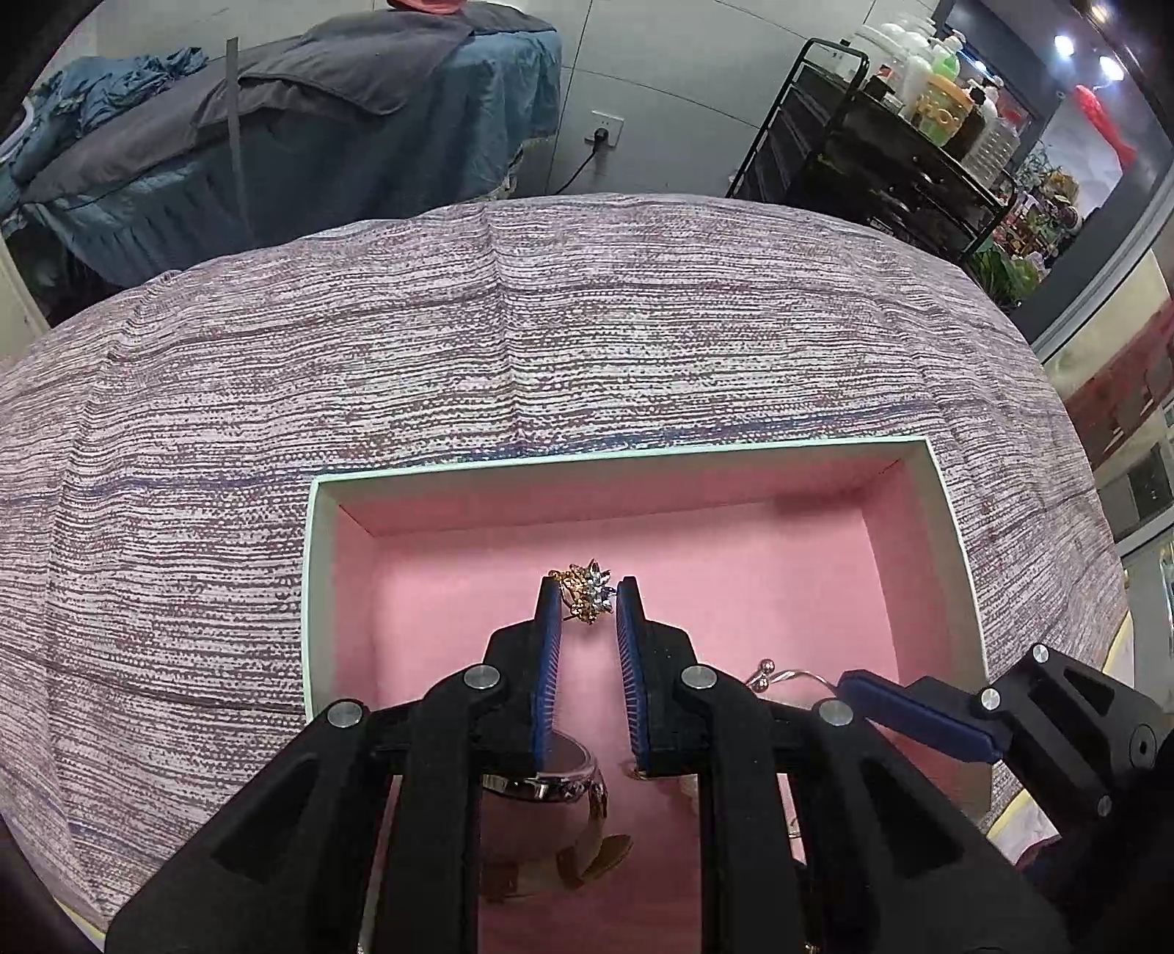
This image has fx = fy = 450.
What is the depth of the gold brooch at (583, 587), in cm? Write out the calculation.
Real size ≈ 1.9 cm
Endpoints: (577, 565), (593, 623)
Apparent size = √((593 − 577)² + (623 − 565)²) = 60 px
Distance = focal length × real size ÷ apparent size = 450 × 1.9 ÷ 60 = 14.2 cm
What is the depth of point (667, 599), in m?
0.144
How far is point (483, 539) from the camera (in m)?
0.142
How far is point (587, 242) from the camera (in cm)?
21.3
